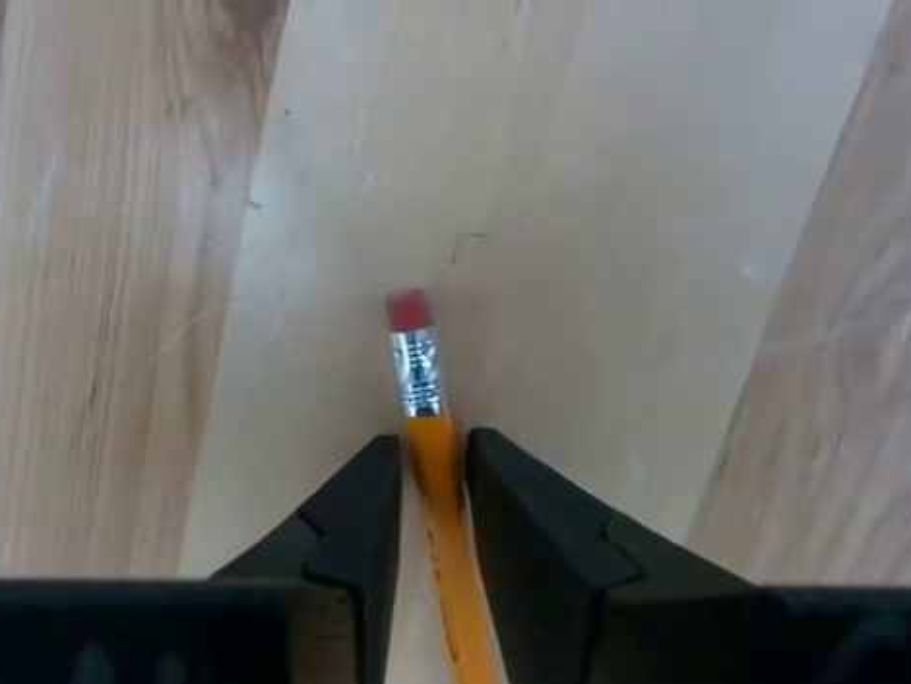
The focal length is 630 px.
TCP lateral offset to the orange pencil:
left 0.5cm
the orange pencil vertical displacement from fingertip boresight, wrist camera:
up 2.3cm
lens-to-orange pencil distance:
10.1cm
